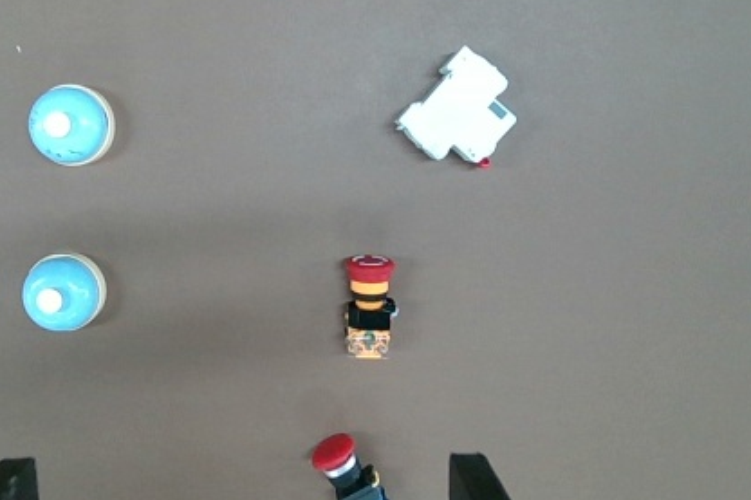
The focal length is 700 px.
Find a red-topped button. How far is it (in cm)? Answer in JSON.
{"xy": [334, 450], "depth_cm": 56.4}
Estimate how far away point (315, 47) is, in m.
0.547
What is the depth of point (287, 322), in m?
0.574
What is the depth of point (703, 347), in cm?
56.2
